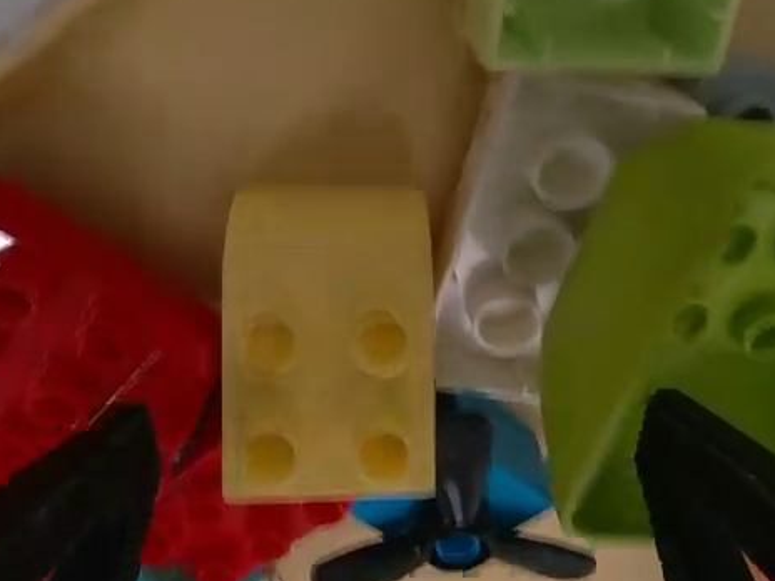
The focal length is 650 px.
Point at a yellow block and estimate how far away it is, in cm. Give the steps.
Location: (328, 384)
Opposite edges: (327, 187), (327, 501)
Span in the image = 501 − 187 = 314 px
Actual span ≈ 5.1 cm
Depth = focal length × actual span ÷ span in the image = 650 × 5.1 ÷ 314 = 10.6 cm
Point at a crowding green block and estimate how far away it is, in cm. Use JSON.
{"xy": [627, 274], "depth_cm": 10.0}
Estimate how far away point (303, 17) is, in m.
0.108
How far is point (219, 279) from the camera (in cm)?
13.2
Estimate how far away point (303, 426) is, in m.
0.100
